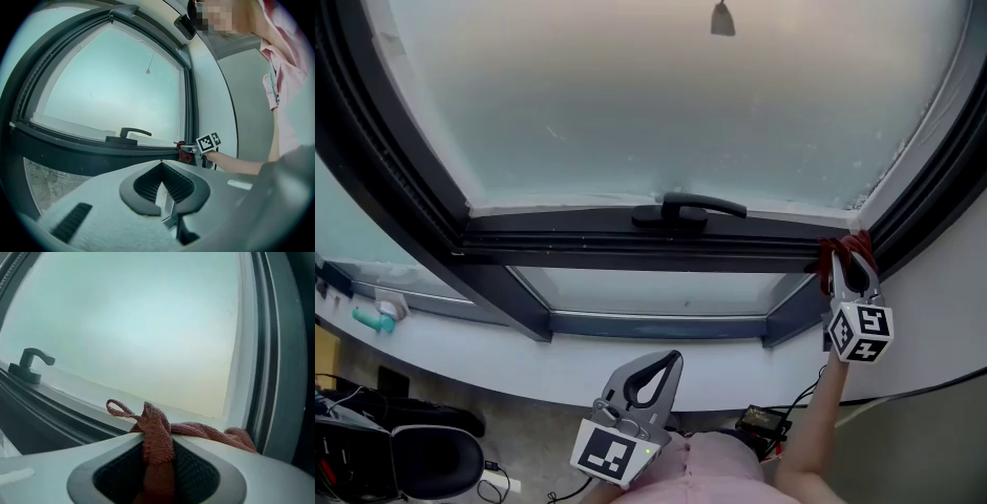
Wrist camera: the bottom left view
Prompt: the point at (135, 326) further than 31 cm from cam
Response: no

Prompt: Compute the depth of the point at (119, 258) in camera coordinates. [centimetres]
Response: 23.2 cm

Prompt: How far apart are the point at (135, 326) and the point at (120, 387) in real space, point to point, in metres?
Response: 0.098 m

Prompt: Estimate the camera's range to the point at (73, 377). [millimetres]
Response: 217 mm

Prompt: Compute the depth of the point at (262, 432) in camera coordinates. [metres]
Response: 0.089 m

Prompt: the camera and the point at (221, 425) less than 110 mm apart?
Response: no

